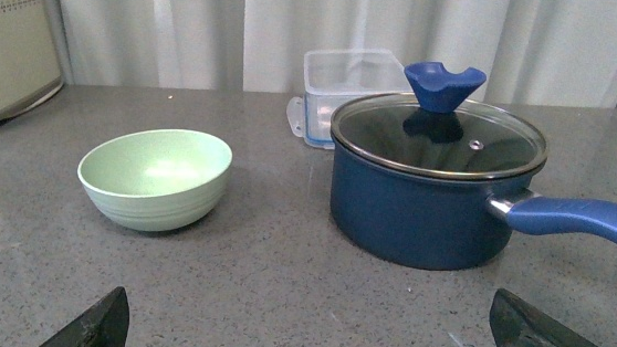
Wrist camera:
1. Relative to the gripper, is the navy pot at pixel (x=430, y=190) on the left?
Nope
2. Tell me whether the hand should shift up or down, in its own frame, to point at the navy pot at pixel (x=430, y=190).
Down
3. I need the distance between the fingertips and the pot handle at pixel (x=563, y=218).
9.2 inches
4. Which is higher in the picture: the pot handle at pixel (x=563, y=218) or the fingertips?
The pot handle at pixel (x=563, y=218)
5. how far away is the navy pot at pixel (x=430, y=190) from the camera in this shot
12.0 inches
